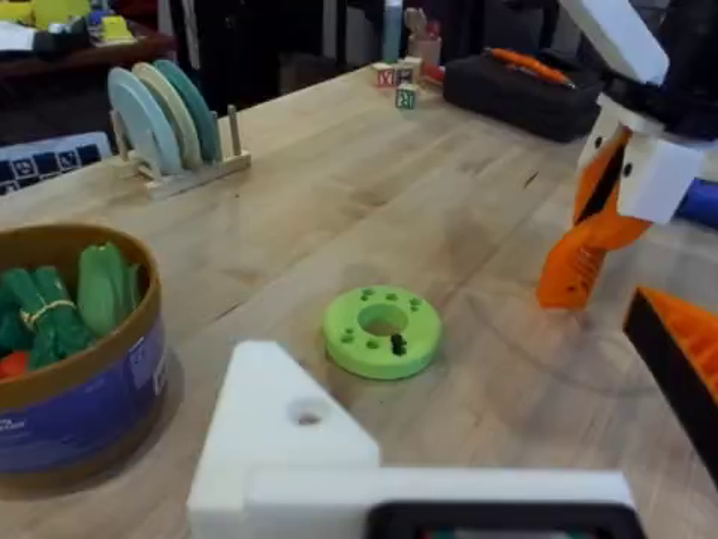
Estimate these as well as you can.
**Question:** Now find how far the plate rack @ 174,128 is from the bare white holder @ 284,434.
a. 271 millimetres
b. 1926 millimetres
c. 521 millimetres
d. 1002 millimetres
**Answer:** c

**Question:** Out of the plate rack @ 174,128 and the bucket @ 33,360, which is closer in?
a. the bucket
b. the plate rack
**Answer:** a

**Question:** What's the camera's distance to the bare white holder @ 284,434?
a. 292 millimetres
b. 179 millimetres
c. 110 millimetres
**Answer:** c

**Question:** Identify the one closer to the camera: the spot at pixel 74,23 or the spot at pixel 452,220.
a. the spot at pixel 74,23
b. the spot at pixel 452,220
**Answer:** b

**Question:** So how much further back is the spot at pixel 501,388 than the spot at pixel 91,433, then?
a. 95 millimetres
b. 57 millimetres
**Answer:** a

